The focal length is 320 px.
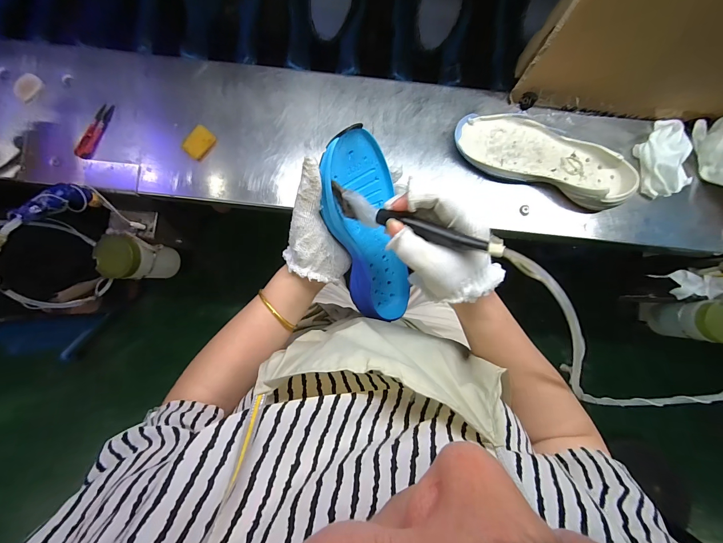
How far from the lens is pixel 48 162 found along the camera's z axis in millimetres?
540

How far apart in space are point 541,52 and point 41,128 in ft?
2.608

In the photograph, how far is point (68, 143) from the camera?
55.7cm

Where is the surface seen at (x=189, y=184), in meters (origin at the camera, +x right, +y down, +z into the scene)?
(-0.286, -0.144, 0.534)

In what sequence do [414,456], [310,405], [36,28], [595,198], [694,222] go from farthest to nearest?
1. [36,28]
2. [694,222]
3. [595,198]
4. [310,405]
5. [414,456]

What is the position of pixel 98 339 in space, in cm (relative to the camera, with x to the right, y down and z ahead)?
(-98.4, 25.5, 120.3)

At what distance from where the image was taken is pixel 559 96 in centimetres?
51.9

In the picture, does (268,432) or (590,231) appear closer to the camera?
(268,432)

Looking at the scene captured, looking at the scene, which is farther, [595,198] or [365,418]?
[595,198]

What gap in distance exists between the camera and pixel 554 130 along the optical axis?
1.702ft

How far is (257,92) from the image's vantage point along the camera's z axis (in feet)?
1.776

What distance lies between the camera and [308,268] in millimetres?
336

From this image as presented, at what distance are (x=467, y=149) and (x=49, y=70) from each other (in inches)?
28.42

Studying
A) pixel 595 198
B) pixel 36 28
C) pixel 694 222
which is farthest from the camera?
pixel 36 28

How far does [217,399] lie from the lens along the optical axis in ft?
1.045

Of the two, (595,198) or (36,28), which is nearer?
(595,198)

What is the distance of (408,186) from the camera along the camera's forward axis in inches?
21.05

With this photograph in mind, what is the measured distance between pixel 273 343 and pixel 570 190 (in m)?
0.495

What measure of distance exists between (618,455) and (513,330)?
138.6 centimetres

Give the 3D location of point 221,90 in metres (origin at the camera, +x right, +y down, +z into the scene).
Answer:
(-0.237, -0.306, 0.544)

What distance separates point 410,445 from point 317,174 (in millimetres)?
232

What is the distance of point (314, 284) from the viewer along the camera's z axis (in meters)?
0.360

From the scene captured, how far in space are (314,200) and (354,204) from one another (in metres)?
0.039
